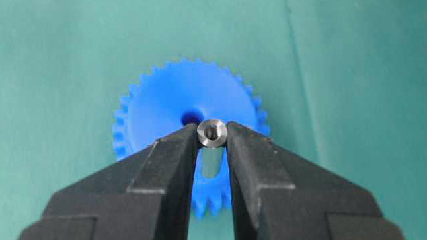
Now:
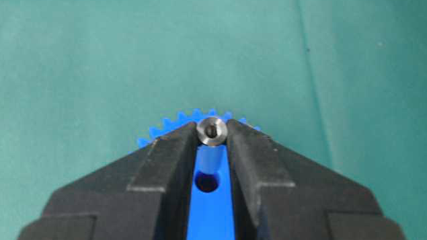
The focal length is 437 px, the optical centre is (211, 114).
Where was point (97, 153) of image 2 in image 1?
[90, 103]
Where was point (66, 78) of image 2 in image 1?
[62, 35]
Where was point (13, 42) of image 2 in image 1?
[11, 0]
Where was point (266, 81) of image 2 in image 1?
[250, 39]
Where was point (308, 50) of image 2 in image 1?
[290, 10]
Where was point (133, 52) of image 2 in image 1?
[124, 10]
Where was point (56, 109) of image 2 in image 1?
[52, 63]
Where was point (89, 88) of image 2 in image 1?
[83, 43]
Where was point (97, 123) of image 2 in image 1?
[90, 75]
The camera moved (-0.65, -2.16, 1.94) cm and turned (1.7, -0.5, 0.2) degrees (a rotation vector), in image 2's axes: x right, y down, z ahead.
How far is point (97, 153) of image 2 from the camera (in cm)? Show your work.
Match in image 1: (90, 103)
Lens distortion: small
Without the rotation = (90, 103) rotated by (-1.7, 0.5, -0.2) degrees = (94, 116)
Shift in y = 116 - 153 = -37 px
Pixels from centre = 116 - 114 = 2 px
Depth = (focal length × move down - pixels from centre × move ahead) / shift = (437 × (-2.16) - 2 × 1.94) / (-37) = (-943.92 - 3.88) / (-37) = -947.8 / (-37) = 25.6 cm
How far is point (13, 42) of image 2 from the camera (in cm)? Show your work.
Match in image 1: (11, 0)
Lens distortion: small
Without the rotation = (11, 0) rotated by (-1.7, 0.5, -0.2) degrees = (17, 15)
Shift in y = 15 - 42 = -27 px
Pixels from centre = 15 - 114 = -99 px
Depth = (focal length × move down - pixels from centre × move ahead) / shift = (437 × (-2.16) - (-99) × 1.94) / (-27) = (-943.92 - (-192.06)) / (-27) = -751.86 / (-27) = 27.8 cm
